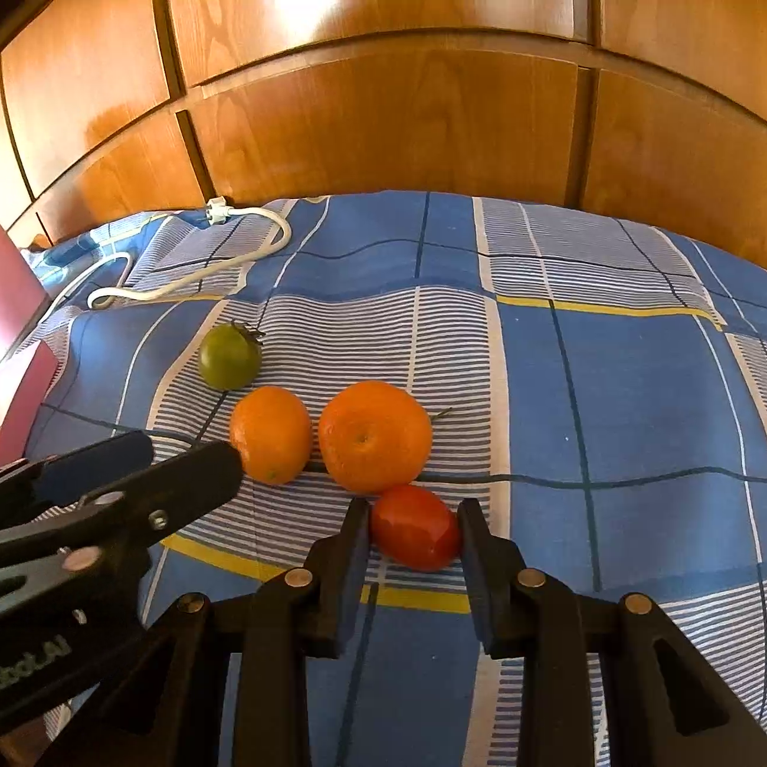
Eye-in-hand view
Looking at the image, the blue checked cloth located at (628,383) is positioned relative to the red tomato located at (415,524) in this vertical direction: up.
For the blue checked cloth located at (628,383) to get to the red tomato located at (415,524), it must be dragged across the image to the left.
For the big orange located at (373,442) to get to the blue checked cloth located at (628,383), it must be dragged across the image to the right.
